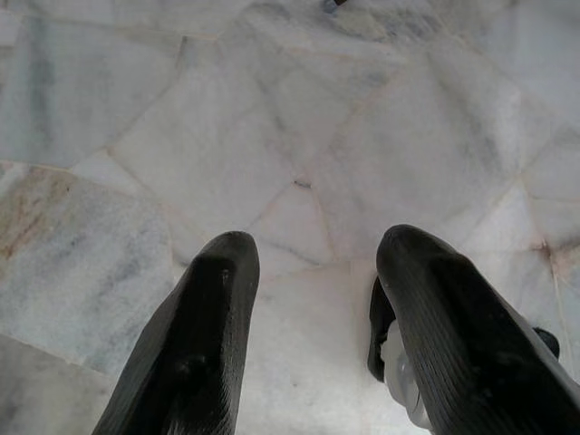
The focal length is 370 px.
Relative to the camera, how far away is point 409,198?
675mm

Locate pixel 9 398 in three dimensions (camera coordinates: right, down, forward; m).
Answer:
(-0.502, 0.319, 0.648)

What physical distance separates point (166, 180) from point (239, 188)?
0.142m

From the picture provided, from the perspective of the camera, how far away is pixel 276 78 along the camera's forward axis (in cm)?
71.4

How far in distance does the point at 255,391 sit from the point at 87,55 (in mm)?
745

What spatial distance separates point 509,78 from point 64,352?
0.977 metres

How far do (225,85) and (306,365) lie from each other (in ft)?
1.790

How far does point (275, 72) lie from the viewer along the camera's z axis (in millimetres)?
716

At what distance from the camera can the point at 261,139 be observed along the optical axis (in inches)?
27.53

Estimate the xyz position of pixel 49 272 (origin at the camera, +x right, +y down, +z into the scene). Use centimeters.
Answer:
(-45.5, 10.2, 68.0)

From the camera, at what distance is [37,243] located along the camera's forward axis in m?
0.688

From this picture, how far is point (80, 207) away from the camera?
694 mm

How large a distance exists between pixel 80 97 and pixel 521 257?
898 millimetres

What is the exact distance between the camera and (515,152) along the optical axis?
0.685 meters

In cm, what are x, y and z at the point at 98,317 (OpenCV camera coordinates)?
(-35.6, 18.2, 66.6)

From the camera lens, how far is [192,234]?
2.232 ft

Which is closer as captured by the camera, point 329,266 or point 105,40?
point 329,266

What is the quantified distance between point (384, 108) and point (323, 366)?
488mm

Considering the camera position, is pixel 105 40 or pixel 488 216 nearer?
pixel 488 216

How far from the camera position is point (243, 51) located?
28.51 inches

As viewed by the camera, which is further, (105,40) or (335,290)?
(105,40)
